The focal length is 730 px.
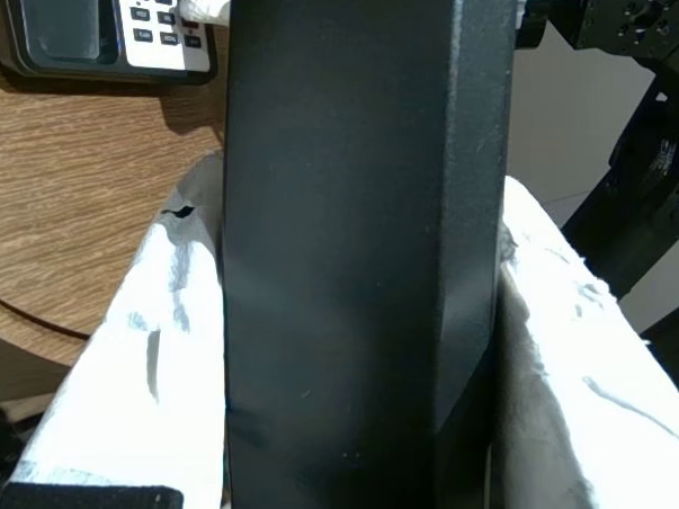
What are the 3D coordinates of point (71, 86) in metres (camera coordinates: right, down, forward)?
(-0.156, -0.098, 0.405)

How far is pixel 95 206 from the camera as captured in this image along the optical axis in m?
0.40

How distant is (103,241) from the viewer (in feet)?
1.32

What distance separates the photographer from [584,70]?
0.96 m

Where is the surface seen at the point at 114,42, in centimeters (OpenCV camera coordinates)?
(-12.8, -12.0, 39.5)

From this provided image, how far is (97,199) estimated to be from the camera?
0.40 meters

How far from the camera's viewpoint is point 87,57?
39.0 centimetres

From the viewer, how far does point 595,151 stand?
3.216 ft

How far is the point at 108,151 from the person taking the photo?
0.42 metres

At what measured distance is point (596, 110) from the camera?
96.5 centimetres

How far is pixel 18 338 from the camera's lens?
336 millimetres
